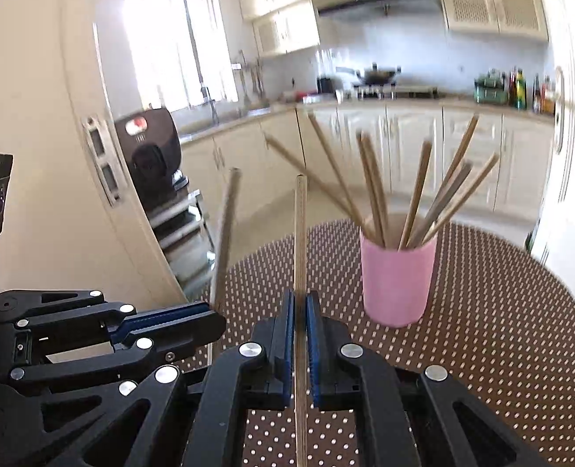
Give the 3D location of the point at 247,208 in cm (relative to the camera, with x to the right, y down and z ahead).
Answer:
(-29.2, -18.4, 199.4)

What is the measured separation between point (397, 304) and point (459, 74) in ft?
7.198

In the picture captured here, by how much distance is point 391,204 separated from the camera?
1909 millimetres

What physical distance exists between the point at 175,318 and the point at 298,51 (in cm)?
288.7

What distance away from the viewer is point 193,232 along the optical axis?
97.7cm

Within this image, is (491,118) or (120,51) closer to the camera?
(491,118)

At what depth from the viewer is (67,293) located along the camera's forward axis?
13.2cm

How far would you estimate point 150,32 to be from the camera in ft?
5.222

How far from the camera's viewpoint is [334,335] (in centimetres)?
10.8

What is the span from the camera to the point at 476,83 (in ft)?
4.187

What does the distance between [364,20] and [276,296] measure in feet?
8.019

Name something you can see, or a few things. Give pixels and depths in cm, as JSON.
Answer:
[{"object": "pink cup", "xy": [395, 283], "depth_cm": 25.0}]

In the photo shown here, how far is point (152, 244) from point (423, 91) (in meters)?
1.950

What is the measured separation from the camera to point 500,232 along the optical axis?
1.353 m

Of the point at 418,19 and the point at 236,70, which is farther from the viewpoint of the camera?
the point at 236,70

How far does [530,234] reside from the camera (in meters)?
0.980

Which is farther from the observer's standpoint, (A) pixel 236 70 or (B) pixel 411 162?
(A) pixel 236 70

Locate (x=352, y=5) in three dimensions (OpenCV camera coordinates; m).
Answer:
(0.456, -1.657, 1.414)
